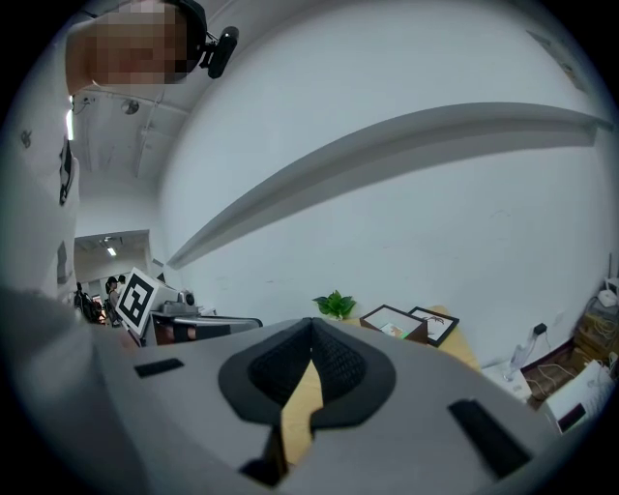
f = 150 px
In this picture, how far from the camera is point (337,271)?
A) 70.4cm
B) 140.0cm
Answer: A)
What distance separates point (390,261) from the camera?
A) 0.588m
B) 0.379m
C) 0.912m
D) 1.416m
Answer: A)
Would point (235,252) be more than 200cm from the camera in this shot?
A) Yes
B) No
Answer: B)
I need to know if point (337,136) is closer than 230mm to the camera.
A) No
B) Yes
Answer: A)
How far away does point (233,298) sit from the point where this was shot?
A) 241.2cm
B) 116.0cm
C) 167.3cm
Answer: B)
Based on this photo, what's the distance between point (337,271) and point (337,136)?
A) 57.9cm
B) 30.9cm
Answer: A)
